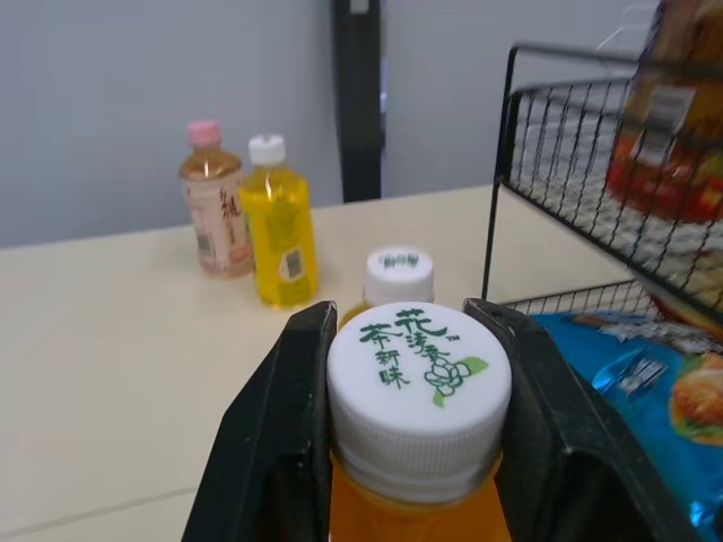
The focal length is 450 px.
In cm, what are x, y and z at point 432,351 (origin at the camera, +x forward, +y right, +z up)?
(7.5, 1.2, -1.3)

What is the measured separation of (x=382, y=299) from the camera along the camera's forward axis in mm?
181

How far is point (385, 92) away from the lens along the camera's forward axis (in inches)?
28.36

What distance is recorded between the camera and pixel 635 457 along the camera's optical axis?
56mm

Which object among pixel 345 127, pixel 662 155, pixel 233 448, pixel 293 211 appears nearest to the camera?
pixel 233 448

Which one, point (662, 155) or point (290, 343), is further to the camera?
point (662, 155)

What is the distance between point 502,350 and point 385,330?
0.80 inches

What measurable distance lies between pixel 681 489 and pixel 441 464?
176 millimetres

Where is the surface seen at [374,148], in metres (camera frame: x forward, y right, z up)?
(0.744, 0.021, 0.206)

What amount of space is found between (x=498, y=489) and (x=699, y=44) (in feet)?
0.681

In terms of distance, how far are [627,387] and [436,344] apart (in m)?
0.200

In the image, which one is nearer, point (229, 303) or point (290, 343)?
point (290, 343)

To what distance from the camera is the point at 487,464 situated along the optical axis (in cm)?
6.9

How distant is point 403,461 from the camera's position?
0.213 feet

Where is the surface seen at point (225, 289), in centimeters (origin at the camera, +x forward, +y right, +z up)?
(45.1, -13.8, -1.8)

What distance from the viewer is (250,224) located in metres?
0.374

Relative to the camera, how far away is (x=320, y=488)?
61 mm

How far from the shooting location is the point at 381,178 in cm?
77.6

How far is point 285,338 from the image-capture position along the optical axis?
7.7 centimetres

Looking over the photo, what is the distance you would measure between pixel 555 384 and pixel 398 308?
0.106 feet

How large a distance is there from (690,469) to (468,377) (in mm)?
178

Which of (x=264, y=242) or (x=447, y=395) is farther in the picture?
(x=264, y=242)

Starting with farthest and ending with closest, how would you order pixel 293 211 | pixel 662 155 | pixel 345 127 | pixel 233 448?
1. pixel 345 127
2. pixel 293 211
3. pixel 662 155
4. pixel 233 448
